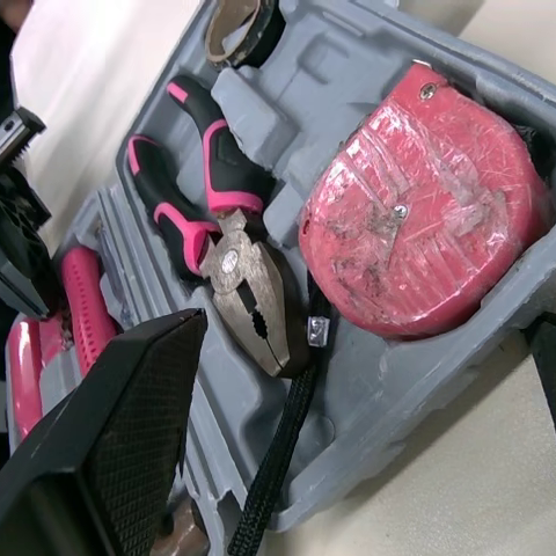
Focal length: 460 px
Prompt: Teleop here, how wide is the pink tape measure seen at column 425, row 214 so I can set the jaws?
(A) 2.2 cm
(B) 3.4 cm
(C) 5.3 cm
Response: C

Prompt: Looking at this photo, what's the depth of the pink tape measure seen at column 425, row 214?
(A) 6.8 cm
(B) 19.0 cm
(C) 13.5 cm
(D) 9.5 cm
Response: D

